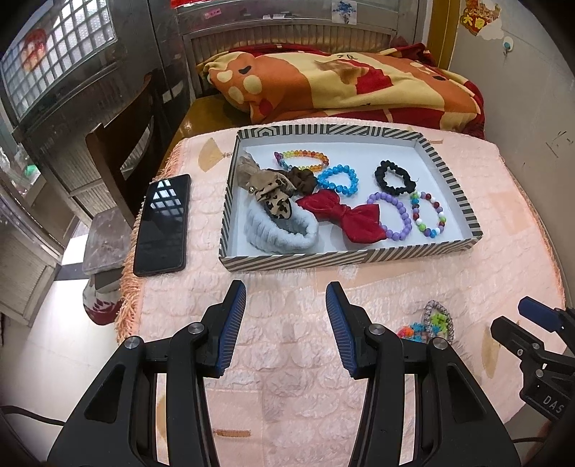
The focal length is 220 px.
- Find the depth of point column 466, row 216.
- 0.235 metres
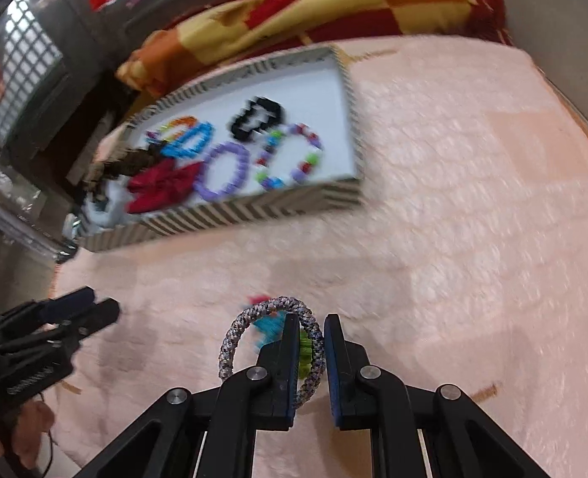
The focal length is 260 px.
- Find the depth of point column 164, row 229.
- 0.209 metres
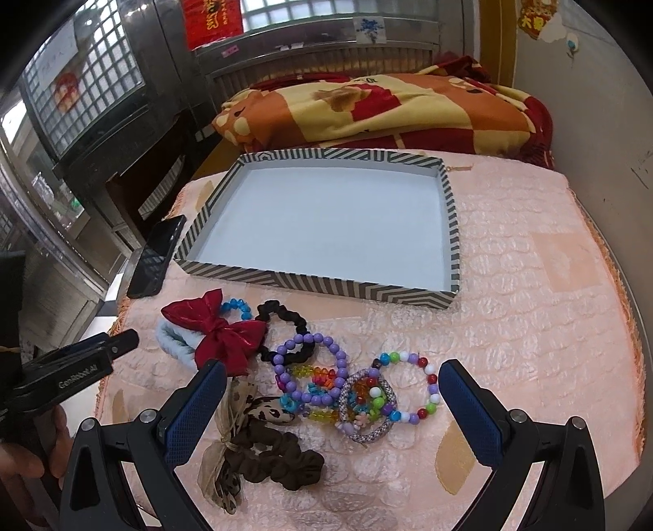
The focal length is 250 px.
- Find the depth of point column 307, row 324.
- 0.244 metres
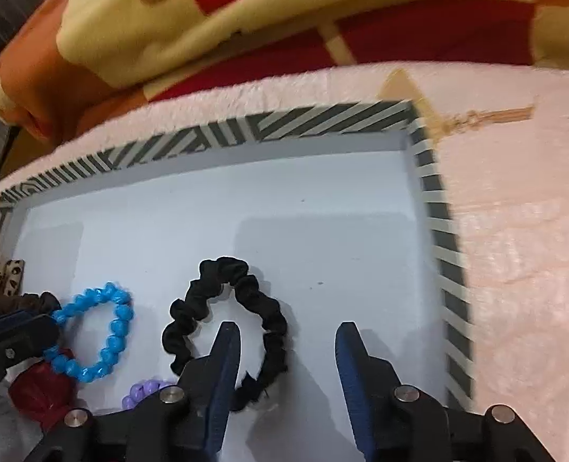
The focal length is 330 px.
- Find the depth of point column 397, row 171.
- 0.160 metres
